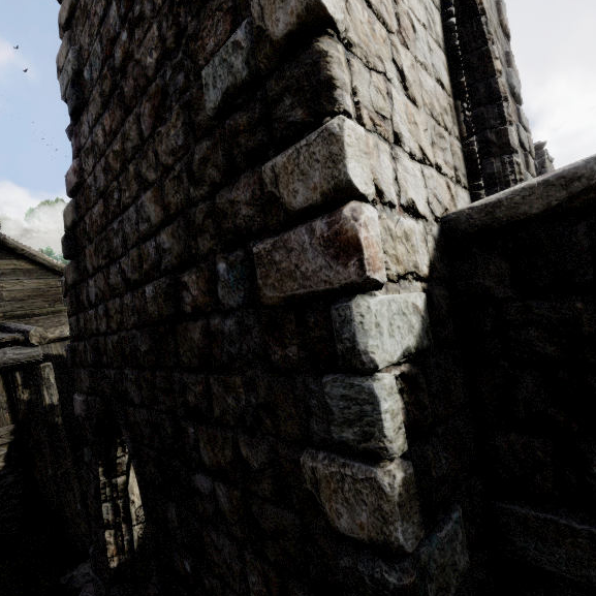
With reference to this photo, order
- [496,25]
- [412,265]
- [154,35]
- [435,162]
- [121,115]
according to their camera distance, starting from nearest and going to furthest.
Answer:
[412,265], [435,162], [154,35], [121,115], [496,25]

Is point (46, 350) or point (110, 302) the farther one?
point (46, 350)

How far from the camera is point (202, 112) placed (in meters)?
2.36

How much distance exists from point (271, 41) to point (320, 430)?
6.73ft

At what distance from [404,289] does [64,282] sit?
581 centimetres

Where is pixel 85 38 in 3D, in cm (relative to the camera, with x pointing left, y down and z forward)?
(258, -315, 411)

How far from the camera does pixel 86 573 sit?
20.9ft

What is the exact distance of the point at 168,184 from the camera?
2792 millimetres

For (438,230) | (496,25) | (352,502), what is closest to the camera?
(352,502)

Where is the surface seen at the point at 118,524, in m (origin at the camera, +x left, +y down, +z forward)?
(2.61, 3.30, 4.82)

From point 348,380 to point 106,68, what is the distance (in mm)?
4238

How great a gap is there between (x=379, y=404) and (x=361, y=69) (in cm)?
174

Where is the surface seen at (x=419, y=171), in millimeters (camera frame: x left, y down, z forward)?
(-806, -830, 2178)

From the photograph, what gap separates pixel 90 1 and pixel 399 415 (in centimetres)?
542

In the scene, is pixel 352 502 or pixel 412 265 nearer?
pixel 352 502

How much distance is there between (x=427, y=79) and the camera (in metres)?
2.54

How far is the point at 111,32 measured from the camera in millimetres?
3500

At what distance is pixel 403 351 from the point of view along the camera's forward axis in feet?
5.36

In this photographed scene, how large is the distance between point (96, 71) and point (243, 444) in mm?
4416

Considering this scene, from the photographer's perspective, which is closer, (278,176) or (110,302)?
(278,176)

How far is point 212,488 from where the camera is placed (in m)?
2.58

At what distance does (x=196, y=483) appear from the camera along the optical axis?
9.05 feet

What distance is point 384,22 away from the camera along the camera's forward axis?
6.95 feet
